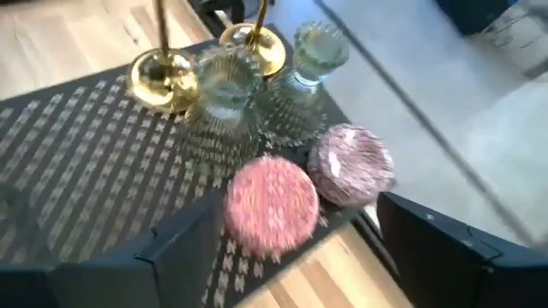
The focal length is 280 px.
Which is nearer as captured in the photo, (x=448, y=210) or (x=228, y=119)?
(x=228, y=119)

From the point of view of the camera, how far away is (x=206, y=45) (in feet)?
0.888

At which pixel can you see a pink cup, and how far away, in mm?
[273,205], 177 mm

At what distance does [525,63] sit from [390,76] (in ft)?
4.239

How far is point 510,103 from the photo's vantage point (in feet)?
6.476

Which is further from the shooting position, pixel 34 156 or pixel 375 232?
pixel 375 232

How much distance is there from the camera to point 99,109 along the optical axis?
0.216 metres

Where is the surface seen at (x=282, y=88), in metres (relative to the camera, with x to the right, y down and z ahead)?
(0.004, -0.057, 0.237)

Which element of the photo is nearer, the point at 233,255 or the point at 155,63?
the point at 233,255

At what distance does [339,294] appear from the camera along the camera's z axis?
333mm

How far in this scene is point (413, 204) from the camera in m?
0.090

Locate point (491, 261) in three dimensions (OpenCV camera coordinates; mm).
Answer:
(44, 22, 57)

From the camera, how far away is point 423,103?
1.755 m

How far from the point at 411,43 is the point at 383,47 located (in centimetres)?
27.3

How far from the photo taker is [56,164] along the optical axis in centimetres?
19.3

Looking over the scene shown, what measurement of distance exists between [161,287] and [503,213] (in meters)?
1.996

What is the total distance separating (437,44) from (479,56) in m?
0.370

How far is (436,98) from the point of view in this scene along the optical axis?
180.0cm
